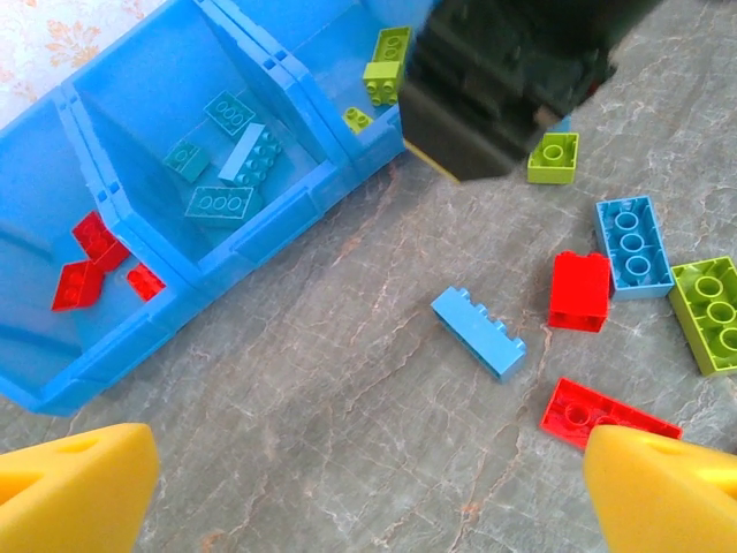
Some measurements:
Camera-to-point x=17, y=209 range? 44.5 cm
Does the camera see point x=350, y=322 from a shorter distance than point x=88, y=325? yes
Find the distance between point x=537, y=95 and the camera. 15.6 cm
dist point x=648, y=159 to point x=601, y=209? 6.7 cm
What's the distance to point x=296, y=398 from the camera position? 33.5 cm
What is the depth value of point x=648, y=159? 32.5 cm
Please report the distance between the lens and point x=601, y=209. 30.0 cm
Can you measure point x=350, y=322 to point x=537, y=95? 22.5 cm
